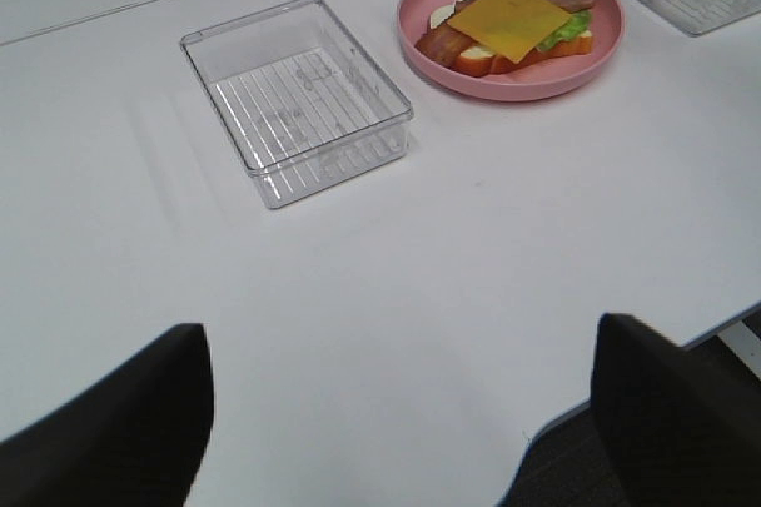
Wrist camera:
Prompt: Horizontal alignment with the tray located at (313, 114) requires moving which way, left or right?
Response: With respect to the fingers, the tray located at (313, 114) is located on the left.

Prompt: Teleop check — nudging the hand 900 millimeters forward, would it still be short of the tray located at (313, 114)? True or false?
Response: False.

